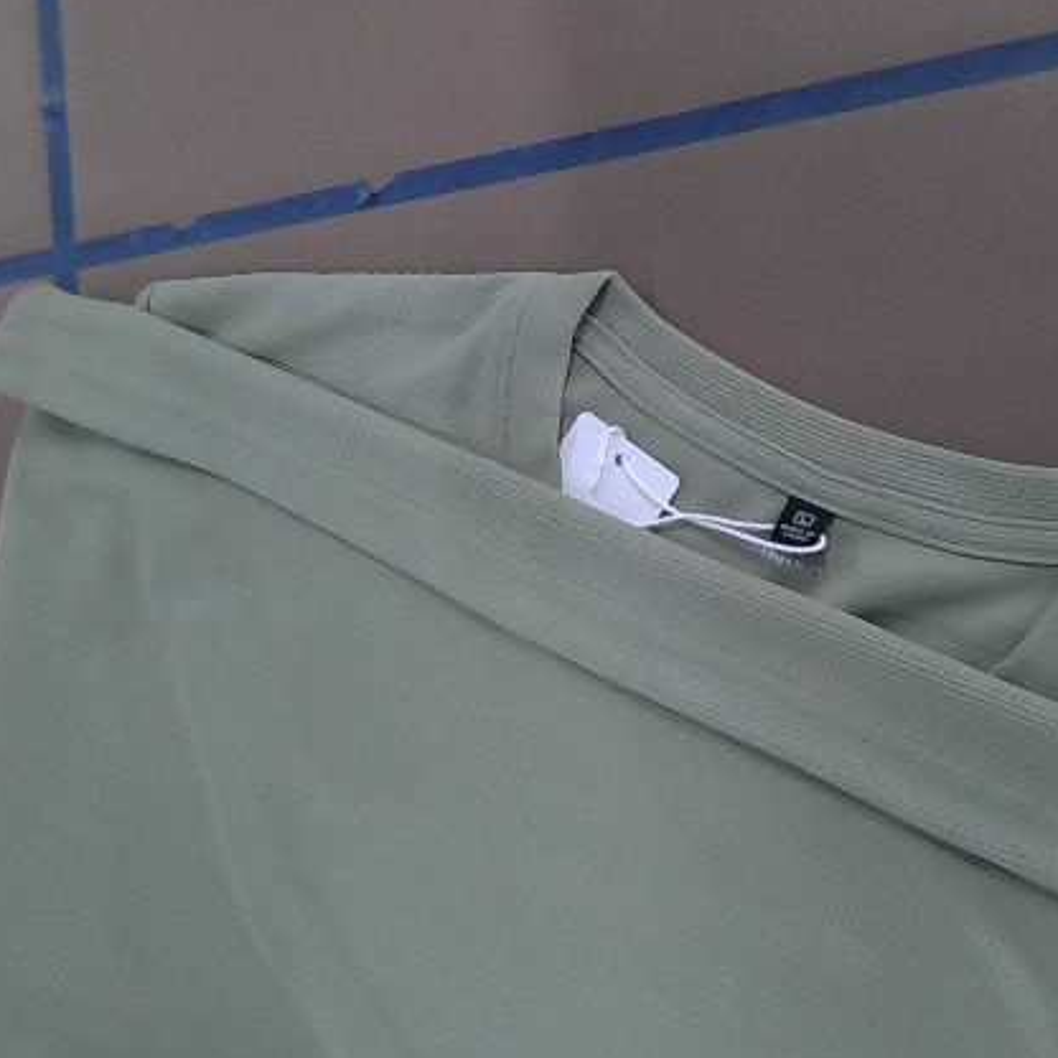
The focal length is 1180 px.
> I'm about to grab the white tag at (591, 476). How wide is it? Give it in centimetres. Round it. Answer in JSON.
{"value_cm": 2}
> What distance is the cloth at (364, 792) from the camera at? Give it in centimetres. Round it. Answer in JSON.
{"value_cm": 38}
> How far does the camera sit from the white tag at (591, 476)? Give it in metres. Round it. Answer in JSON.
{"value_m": 0.36}
